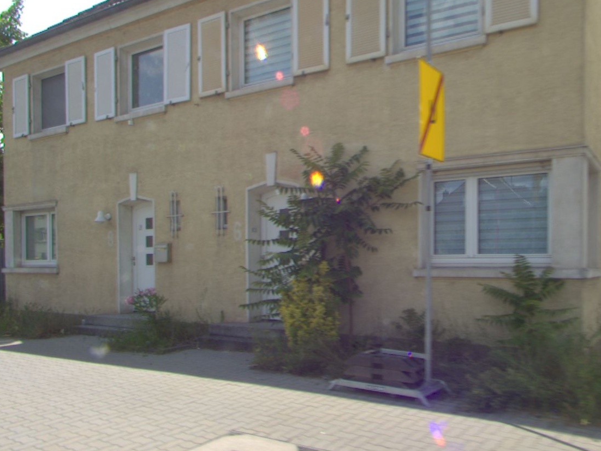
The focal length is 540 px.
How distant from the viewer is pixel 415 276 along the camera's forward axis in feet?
23.9

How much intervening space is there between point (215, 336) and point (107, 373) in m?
2.08

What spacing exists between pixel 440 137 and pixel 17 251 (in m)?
11.8

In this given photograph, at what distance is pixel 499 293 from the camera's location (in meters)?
6.44

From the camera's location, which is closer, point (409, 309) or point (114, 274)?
point (409, 309)

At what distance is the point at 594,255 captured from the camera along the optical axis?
283 inches

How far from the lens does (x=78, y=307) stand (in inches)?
475

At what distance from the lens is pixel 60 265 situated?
41.1 feet

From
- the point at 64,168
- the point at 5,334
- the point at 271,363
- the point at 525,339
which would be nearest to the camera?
the point at 525,339

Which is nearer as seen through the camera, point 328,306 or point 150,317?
point 328,306

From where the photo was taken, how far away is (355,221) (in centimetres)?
732

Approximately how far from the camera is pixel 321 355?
6719mm

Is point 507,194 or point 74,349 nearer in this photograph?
point 507,194

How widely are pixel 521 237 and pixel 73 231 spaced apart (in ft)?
31.3

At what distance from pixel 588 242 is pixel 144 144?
26.9ft

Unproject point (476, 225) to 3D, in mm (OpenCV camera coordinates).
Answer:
(2404, -4, 7107)

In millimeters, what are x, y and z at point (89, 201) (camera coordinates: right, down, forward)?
(-4351, -464, 11970)

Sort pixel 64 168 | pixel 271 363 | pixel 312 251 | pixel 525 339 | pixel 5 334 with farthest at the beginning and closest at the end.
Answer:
pixel 64 168, pixel 5 334, pixel 312 251, pixel 271 363, pixel 525 339

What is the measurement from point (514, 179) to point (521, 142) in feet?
1.71

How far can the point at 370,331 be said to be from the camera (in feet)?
25.3

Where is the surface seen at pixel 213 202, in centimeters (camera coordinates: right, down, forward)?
(-150, -37, 981)

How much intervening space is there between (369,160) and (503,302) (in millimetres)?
2771

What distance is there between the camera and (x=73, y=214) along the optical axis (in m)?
12.3
